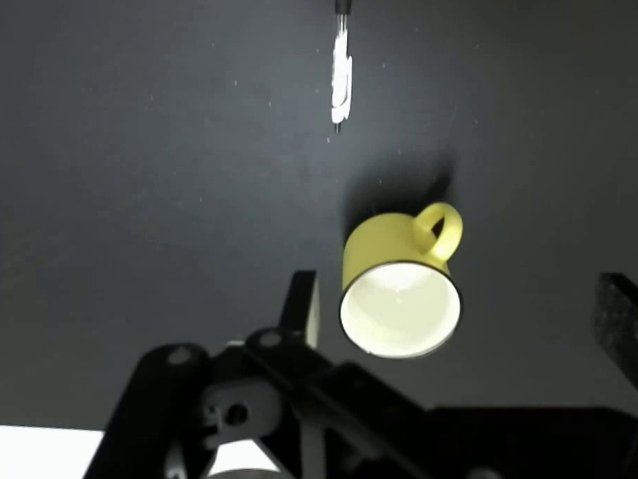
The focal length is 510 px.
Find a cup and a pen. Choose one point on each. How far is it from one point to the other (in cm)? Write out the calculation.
Cup: pixel (402, 301), depth: about 38.7 cm
Pen: pixel (343, 62), depth: about 38.1 cm
Gap across the image: about 18.5 cm
Depth gap = 38.7 - 38.1 = 0.6 cm
Distance = sqrt(gap across the image^2 + depth gap^2) = sqrt(18.5^2 + 0.6^2) = 18.5 cm
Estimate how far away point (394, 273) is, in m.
0.38
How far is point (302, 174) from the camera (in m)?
0.43
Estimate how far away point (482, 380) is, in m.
0.56
